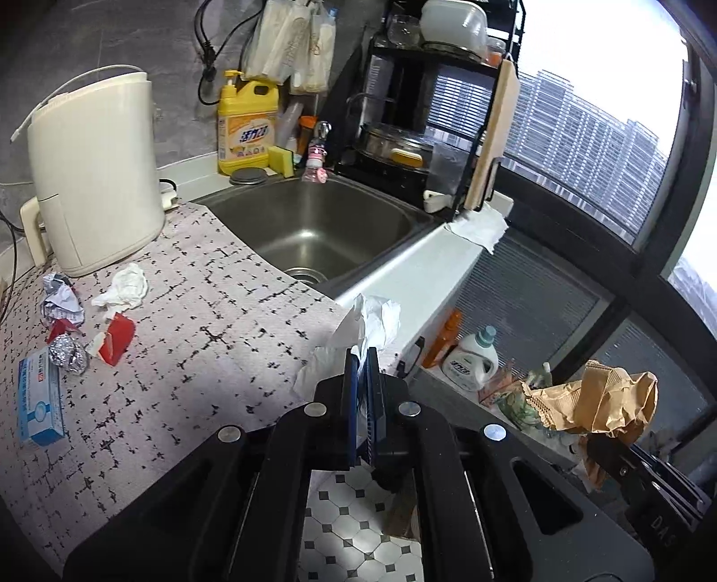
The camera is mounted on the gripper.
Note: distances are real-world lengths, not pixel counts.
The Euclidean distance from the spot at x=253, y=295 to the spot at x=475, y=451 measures 26.8 cm.
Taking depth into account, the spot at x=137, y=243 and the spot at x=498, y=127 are 60.1 cm apart.
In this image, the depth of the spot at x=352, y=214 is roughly 59.2 cm.
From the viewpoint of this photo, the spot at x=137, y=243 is 29.3 cm away.
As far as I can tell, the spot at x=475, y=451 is 6.2 cm from the camera.
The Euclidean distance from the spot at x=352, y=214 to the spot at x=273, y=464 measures 57.6 cm.
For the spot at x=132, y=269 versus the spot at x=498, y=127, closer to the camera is the spot at x=132, y=269.
